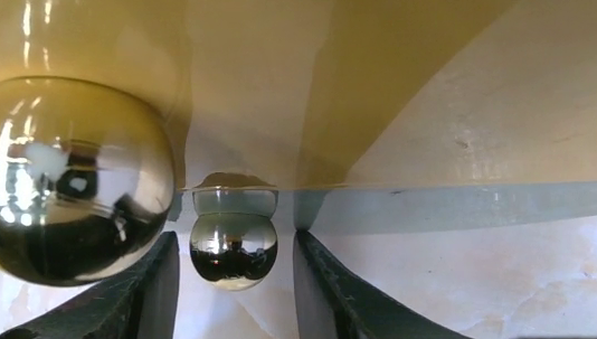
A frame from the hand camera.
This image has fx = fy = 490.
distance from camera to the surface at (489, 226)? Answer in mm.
Close to 175 millimetres.

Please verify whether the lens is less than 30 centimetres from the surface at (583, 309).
yep

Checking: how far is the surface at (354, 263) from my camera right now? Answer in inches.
I'd say 7.0 inches.

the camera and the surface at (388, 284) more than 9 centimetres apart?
yep

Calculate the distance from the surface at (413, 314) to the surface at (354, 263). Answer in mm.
roughly 87 millimetres

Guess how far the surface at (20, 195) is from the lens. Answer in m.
I'd estimate 0.068 metres.

